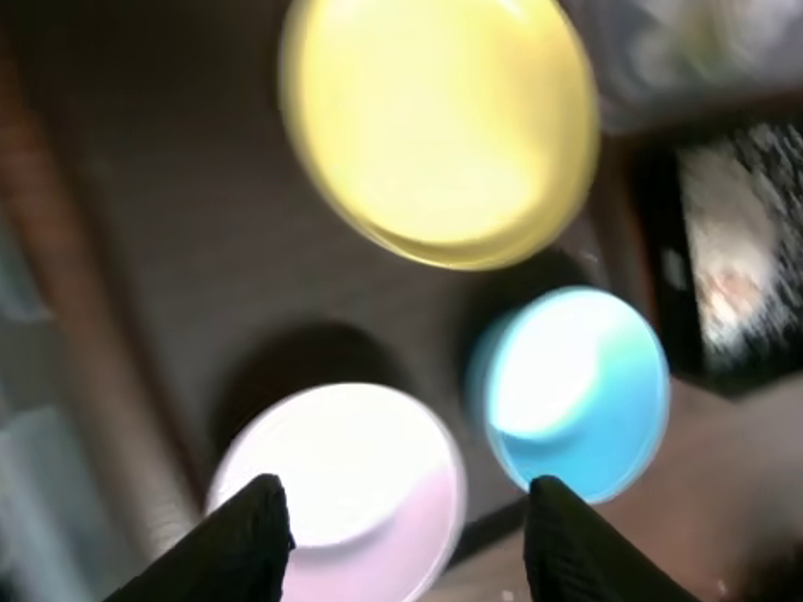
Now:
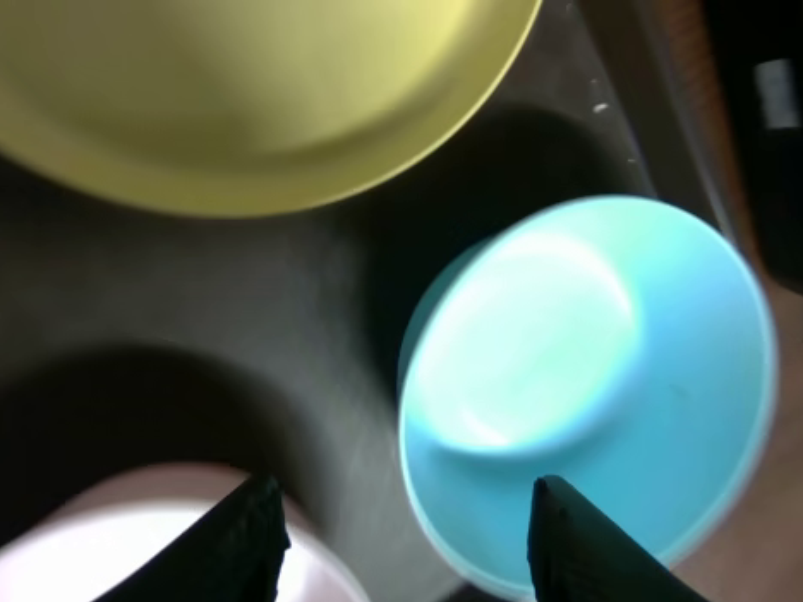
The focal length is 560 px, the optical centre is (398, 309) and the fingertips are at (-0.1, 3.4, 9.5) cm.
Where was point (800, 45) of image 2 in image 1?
[683, 245]
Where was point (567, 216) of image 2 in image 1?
[577, 298]
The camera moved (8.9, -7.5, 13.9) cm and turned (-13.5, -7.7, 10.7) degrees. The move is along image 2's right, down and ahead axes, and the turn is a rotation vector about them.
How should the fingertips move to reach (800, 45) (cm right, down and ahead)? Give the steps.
In image 1: (683, 245)
Lens distortion: small, but the parallax is too slight for a reliable depth
Depth by eye ≈ 16.9 cm
Right of the camera ≈ 12.3 cm
Down from the camera ≈ -8.1 cm
From the fingertips = (right, down, depth) - fingertips = (12.3, -8.1, 16.9) - (-0.1, 3.4, 9.5) = (12.4, -11.5, 7.4) cm
Would closing now pinch that exact spot? no
